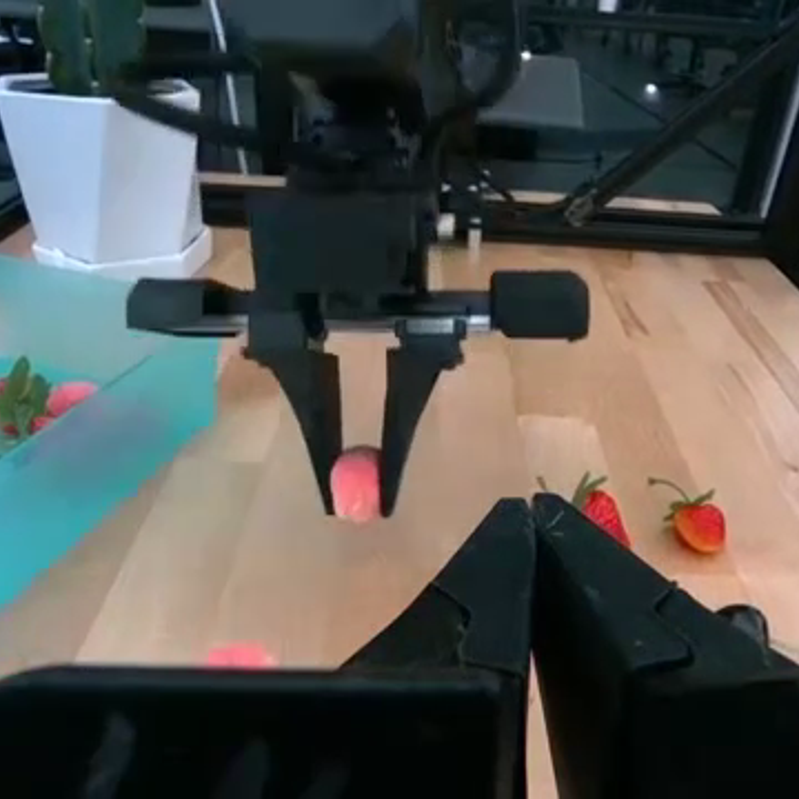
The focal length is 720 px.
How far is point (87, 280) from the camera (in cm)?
42.1
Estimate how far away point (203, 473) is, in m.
0.38
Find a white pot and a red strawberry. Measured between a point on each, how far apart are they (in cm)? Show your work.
White pot: at (105, 165), depth ≈ 49.9 cm
Red strawberry: at (695, 518), depth ≈ 35.3 cm
Difference across the image ≈ 42.8 cm
Depth difference = 49.9 - 35.3 = 14.6 cm
Total distance = √(difference across the image² + depth difference²) = √(42.8² + 14.6²) = 45.2 cm
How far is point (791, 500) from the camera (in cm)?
39.6
